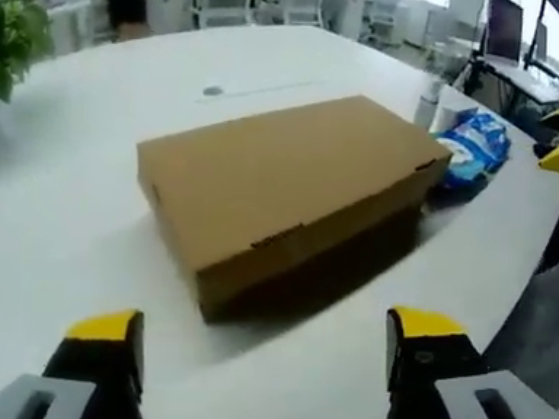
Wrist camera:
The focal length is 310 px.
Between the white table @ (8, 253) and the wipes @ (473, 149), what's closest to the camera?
white table
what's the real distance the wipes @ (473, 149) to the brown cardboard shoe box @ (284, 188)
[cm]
38.3
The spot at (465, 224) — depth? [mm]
357
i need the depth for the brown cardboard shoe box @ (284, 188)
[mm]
236
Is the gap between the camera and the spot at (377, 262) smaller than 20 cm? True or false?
False.
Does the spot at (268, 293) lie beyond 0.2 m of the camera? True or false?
True.
